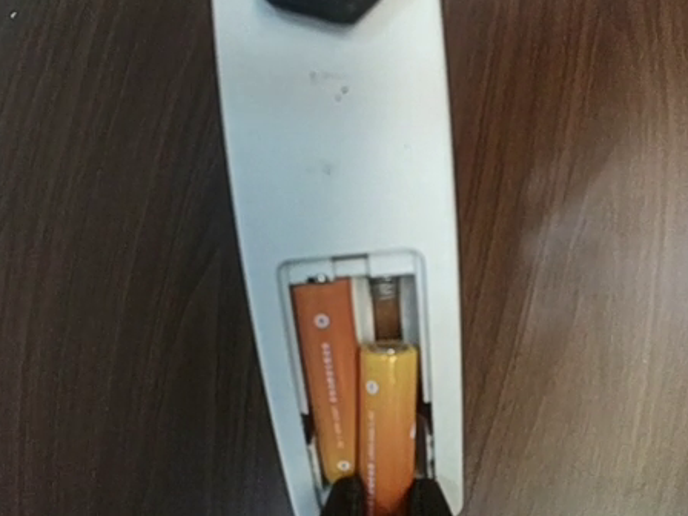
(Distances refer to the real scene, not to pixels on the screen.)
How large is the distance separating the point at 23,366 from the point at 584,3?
0.41m

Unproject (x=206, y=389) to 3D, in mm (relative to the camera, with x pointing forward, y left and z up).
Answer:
(262, 73, -69)

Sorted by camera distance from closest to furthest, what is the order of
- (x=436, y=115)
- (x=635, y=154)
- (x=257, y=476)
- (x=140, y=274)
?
(x=436, y=115)
(x=635, y=154)
(x=257, y=476)
(x=140, y=274)

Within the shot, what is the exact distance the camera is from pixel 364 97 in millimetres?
74

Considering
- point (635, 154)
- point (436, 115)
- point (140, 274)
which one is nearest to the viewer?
point (436, 115)

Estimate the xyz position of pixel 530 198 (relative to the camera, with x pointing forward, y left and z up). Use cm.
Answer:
(22.2, -8.4, 2.6)

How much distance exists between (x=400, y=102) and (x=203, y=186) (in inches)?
8.48

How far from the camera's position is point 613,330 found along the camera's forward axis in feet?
0.68

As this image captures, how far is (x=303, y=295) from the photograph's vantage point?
85 mm

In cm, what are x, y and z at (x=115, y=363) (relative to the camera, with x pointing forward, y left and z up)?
(28.1, 13.4, -6.2)

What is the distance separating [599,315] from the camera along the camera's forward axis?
21.0 cm

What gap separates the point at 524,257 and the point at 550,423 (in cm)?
7.7

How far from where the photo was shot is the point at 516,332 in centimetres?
22.0

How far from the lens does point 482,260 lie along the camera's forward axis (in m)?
0.23

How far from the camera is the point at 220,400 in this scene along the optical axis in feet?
0.85

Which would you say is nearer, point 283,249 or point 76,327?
point 283,249

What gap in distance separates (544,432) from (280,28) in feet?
0.68

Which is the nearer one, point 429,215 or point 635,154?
point 429,215

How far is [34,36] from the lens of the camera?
0.33m

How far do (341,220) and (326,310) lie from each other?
0.02m

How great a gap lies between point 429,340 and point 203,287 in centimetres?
20.2

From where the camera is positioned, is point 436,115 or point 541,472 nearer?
point 436,115

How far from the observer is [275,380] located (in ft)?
0.29
